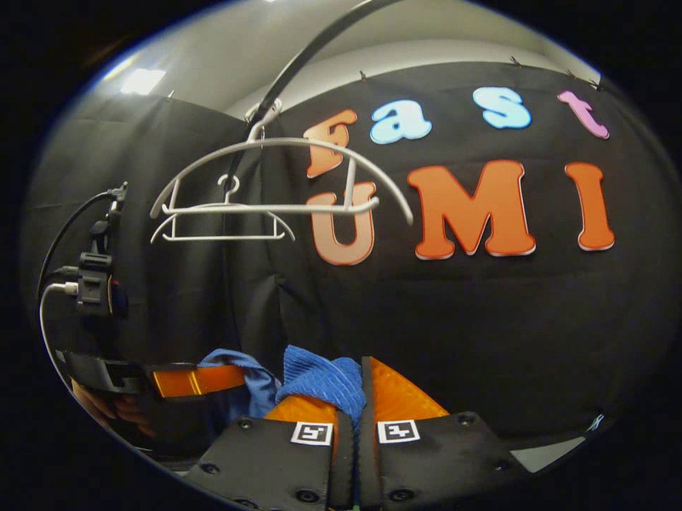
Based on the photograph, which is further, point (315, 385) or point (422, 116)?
point (422, 116)

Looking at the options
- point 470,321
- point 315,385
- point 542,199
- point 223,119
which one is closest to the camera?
point 315,385

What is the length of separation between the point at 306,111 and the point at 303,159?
353 millimetres

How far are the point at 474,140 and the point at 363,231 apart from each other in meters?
0.567

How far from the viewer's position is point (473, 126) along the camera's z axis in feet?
1.842

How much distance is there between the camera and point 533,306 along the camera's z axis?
51.1 centimetres

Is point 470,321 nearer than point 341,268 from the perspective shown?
Yes

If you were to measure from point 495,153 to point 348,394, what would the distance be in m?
0.799

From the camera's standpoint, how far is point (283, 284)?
1.106 meters

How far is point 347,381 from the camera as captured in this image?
10.1cm

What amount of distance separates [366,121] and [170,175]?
3.093 feet

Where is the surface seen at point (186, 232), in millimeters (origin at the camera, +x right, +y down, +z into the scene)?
(-674, -117, 823)

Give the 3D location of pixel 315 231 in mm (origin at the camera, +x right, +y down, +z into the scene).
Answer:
(-118, -123, 1025)

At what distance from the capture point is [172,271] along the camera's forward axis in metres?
0.800

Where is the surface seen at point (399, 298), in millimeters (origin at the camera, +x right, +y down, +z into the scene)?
(214, 178, 798)

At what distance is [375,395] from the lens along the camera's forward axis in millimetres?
92

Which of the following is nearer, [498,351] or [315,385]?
[315,385]

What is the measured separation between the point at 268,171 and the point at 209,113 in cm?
57.3

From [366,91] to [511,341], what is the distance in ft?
4.204

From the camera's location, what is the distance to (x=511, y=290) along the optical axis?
0.557 meters

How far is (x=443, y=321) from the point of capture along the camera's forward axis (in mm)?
701

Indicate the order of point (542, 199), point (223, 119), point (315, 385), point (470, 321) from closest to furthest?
point (315, 385), point (542, 199), point (470, 321), point (223, 119)

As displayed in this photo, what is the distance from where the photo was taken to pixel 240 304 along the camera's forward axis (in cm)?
102.7
